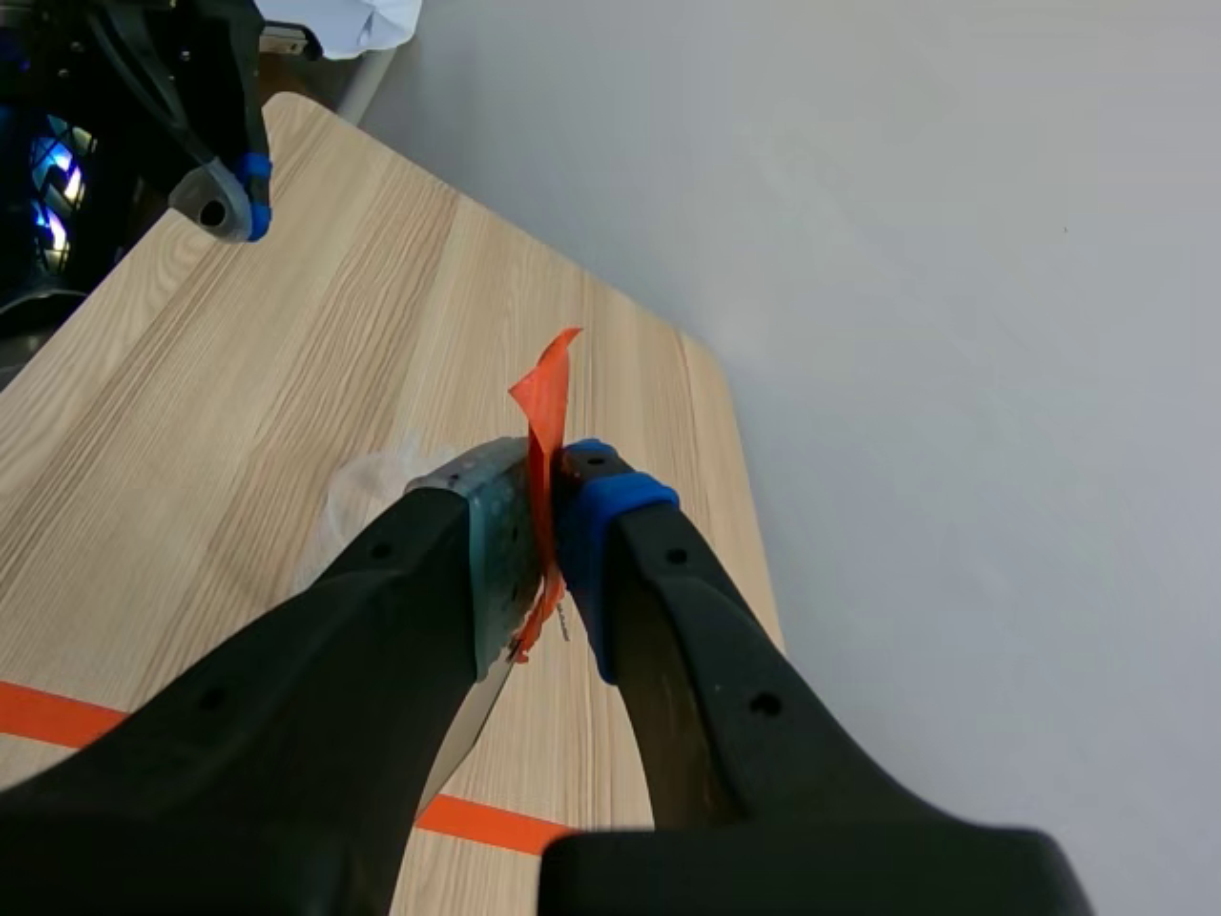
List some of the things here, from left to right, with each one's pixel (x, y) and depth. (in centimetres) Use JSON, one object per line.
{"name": "orange tape line", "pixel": [27, 712], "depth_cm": 31.6}
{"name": "clear plastic bag", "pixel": [359, 491], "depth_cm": 50.0}

